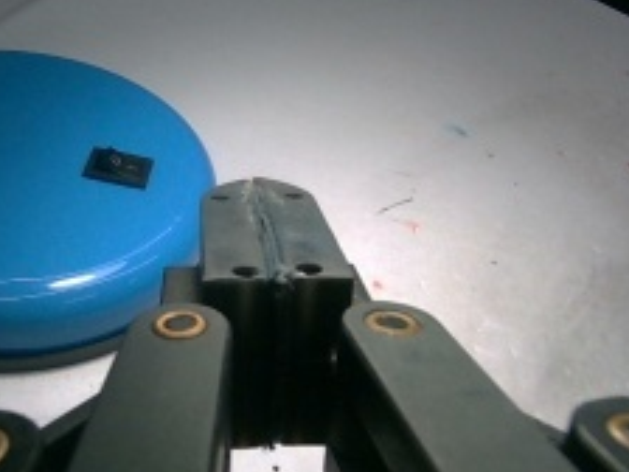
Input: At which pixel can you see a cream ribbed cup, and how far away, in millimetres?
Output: not in view
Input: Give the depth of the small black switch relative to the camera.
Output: 200 millimetres
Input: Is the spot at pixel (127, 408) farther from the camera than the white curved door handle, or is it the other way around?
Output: not visible
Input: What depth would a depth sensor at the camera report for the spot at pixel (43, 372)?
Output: 165 millimetres
